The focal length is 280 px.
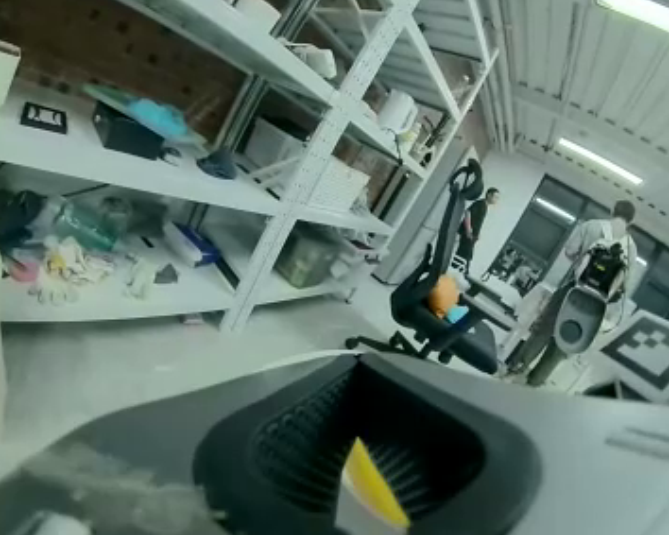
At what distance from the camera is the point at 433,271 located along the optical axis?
1175 millimetres

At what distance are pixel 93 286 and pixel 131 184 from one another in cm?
36.5

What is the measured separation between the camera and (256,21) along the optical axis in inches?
19.58

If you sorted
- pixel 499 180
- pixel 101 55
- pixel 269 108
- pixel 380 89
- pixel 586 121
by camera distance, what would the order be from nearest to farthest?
pixel 101 55
pixel 269 108
pixel 380 89
pixel 586 121
pixel 499 180

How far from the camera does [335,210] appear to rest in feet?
4.076

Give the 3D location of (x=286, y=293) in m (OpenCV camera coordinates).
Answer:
(-0.218, 0.123, 1.306)

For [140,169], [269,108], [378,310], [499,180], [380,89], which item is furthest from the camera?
[499,180]

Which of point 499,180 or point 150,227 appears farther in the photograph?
point 499,180

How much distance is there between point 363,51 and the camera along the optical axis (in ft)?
2.465

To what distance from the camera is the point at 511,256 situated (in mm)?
4527

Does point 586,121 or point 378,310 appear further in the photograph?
point 586,121

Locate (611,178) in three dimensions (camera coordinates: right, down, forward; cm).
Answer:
(449.6, -122.3, 332.1)

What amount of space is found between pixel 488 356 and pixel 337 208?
883 mm

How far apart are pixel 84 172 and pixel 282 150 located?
824 millimetres

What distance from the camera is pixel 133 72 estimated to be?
80.7 cm

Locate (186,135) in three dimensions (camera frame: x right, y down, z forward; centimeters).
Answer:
(-40.0, -33.6, 65.5)

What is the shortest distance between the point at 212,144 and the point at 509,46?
3.122 metres

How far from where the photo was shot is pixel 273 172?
101.0 centimetres

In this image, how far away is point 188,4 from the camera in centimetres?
37.7

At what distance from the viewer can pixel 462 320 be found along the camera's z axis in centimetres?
107.1

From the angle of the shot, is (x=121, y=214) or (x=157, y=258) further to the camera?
(x=157, y=258)

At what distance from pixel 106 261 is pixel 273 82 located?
0.974 m

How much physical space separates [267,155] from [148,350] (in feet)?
3.038
